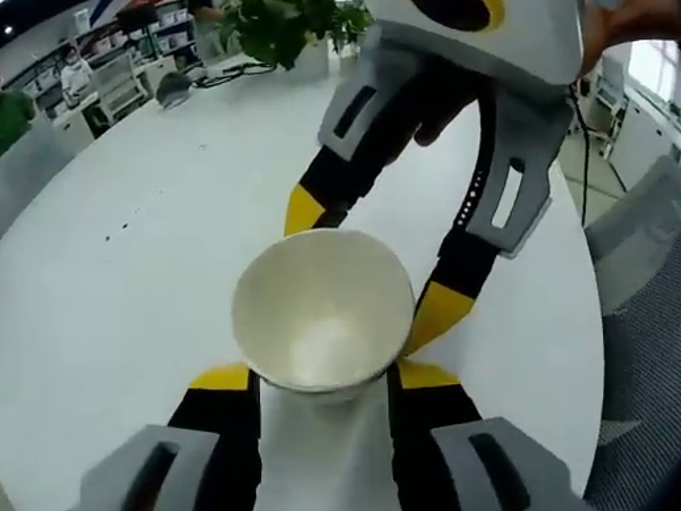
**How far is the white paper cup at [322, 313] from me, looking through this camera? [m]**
~0.126 meters.

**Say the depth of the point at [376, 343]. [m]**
~0.110 meters.

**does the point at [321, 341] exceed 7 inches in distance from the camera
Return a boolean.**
False

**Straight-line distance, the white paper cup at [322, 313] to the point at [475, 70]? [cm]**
~12.2 centimeters.

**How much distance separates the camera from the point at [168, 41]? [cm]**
~298.3 centimeters.

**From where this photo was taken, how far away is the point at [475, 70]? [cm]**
~8.0 centimeters.

